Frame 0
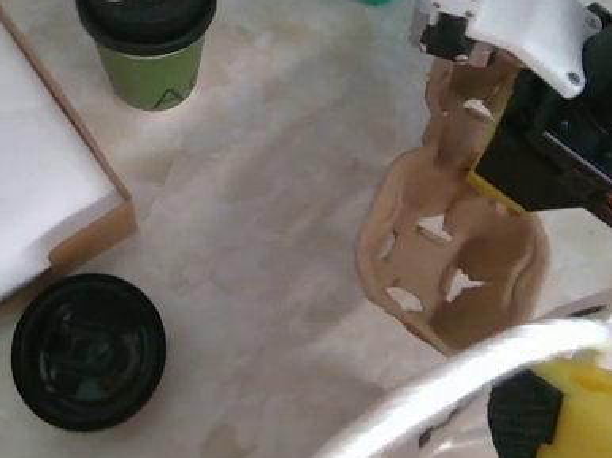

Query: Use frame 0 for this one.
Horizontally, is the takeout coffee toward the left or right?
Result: Left
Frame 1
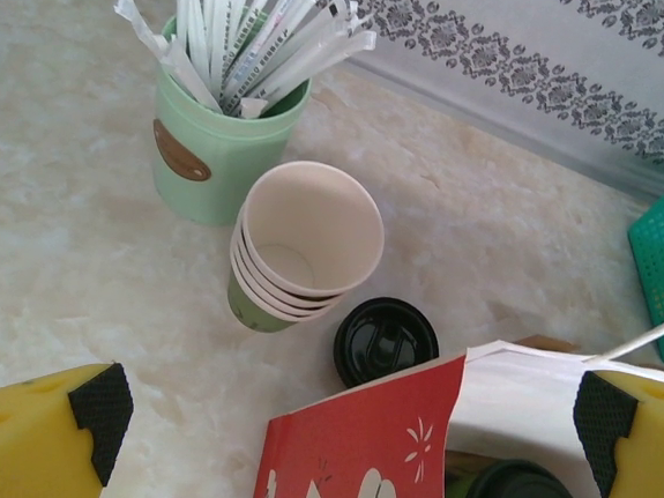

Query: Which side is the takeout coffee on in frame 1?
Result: Right
